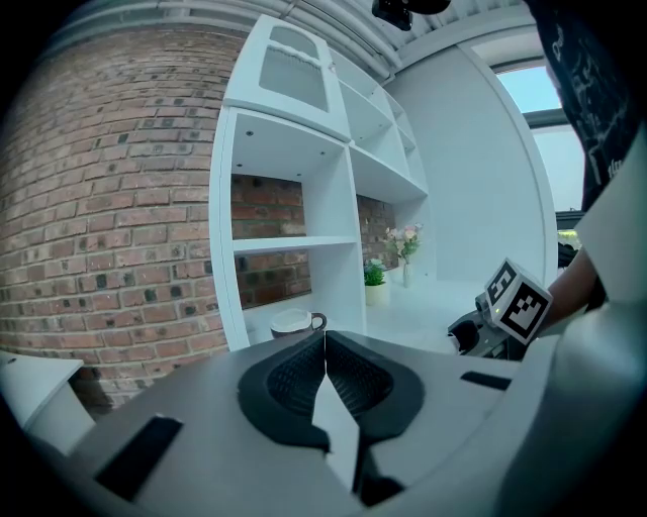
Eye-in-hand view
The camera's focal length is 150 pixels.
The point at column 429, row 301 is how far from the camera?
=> 0.511 metres.
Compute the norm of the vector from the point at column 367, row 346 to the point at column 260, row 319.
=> 0.424 metres.
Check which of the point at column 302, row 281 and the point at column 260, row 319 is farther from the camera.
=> The point at column 302, row 281.
